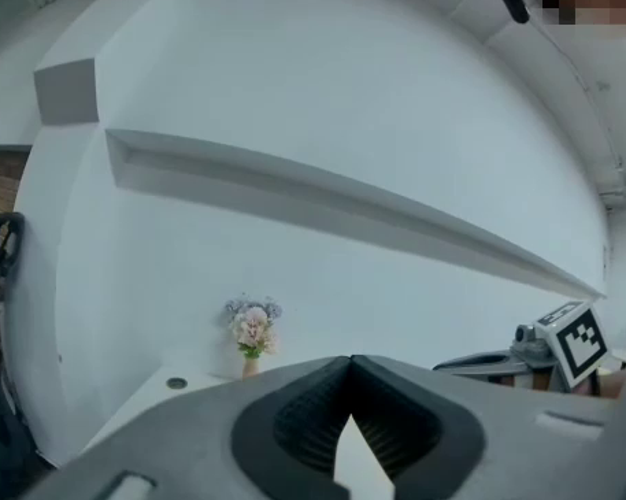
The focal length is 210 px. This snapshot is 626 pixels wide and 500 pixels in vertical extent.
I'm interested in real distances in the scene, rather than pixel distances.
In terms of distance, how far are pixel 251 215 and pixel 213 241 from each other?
0.157 m

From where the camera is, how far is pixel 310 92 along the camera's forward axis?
0.604 meters

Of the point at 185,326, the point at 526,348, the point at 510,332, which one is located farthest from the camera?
the point at 510,332

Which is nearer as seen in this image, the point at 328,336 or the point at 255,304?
the point at 255,304

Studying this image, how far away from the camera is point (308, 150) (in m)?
0.591

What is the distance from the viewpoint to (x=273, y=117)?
0.582 metres

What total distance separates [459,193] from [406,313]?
1.752ft

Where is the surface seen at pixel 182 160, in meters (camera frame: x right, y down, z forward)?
(-0.484, -0.323, 0.692)

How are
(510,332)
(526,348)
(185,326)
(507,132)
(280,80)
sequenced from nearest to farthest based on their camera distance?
1. (526,348)
2. (280,80)
3. (185,326)
4. (507,132)
5. (510,332)

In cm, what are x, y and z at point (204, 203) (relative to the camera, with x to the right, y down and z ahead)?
(-37.9, -16.2, 69.6)

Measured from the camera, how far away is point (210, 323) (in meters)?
0.674

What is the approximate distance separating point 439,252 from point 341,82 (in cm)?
79.3

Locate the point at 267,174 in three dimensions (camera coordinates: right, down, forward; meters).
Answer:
(-0.164, -0.267, 0.722)

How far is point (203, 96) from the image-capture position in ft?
1.820

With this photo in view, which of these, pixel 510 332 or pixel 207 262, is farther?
pixel 510 332

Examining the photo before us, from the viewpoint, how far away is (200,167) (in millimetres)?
699

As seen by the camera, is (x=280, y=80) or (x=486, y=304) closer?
(x=280, y=80)

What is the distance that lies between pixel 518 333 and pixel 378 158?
0.614 m

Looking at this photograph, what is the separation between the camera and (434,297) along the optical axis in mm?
793

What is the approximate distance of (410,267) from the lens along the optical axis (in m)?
0.783

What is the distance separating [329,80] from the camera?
2.026 feet

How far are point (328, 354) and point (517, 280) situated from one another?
1.222 m

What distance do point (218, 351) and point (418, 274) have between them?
2.715 ft
